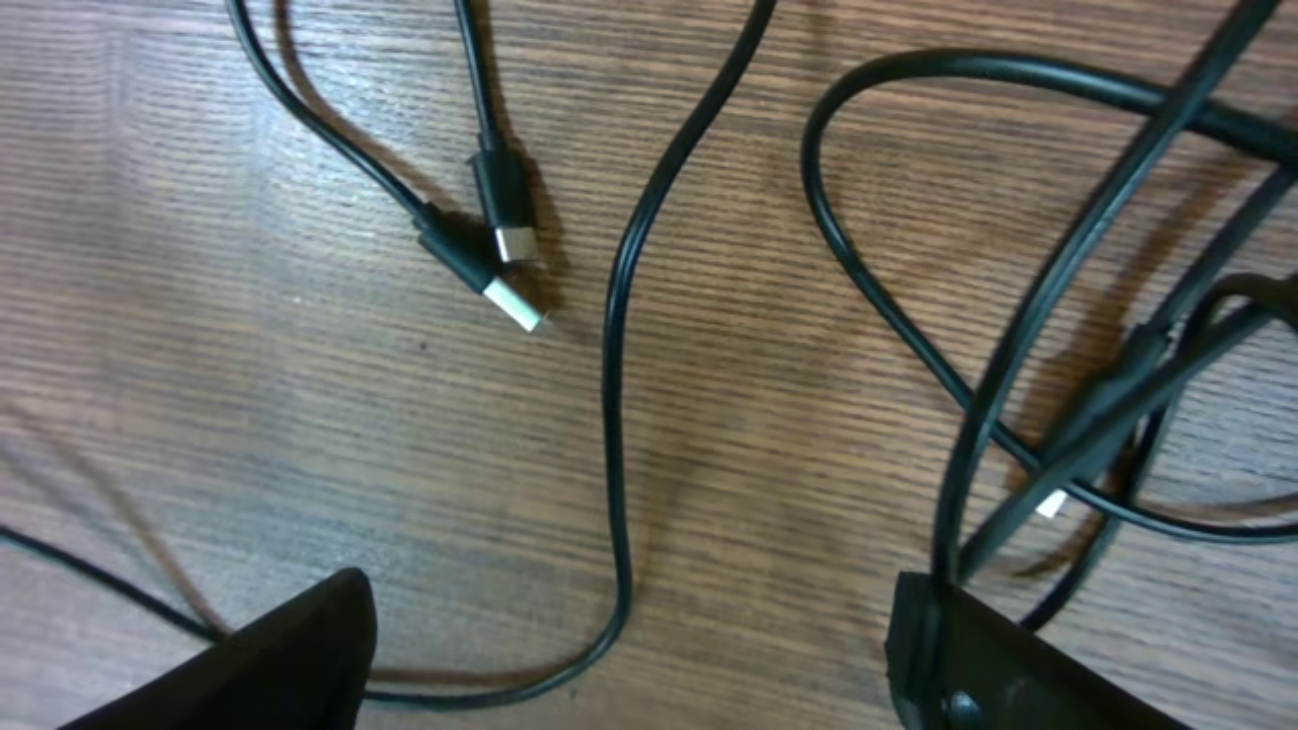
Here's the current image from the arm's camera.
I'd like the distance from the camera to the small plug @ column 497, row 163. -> about 13.2 cm
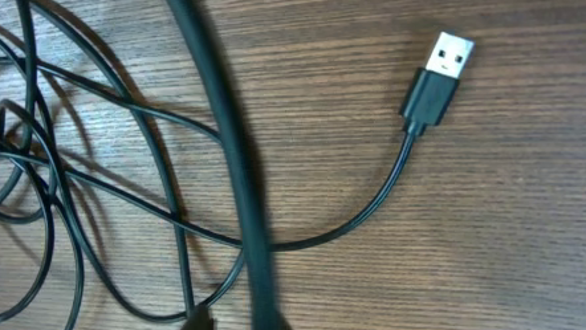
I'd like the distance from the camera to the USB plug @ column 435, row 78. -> about 14.2 cm
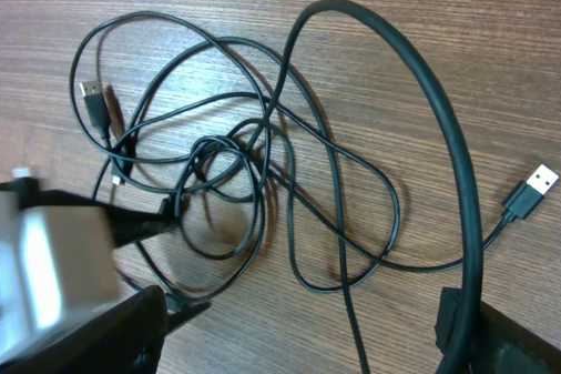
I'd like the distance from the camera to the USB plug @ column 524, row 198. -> about 19.0 cm
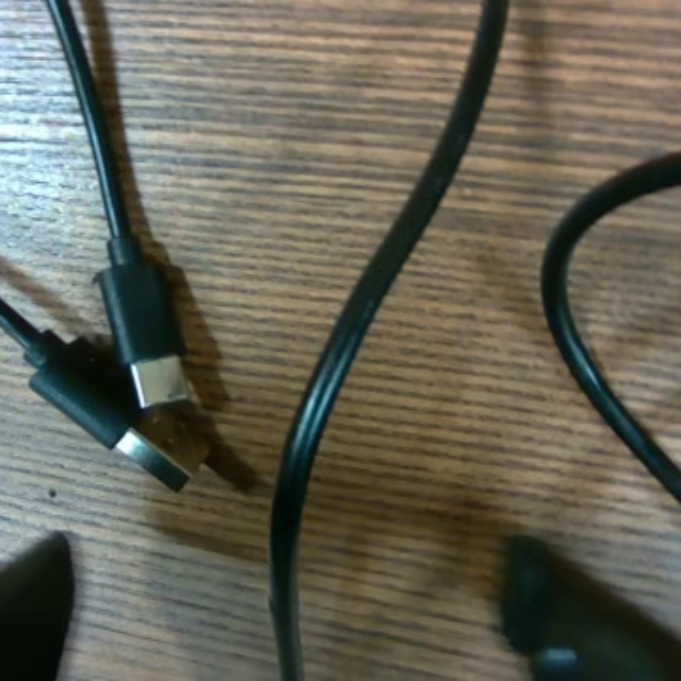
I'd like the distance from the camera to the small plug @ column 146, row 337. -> about 9.6 cm
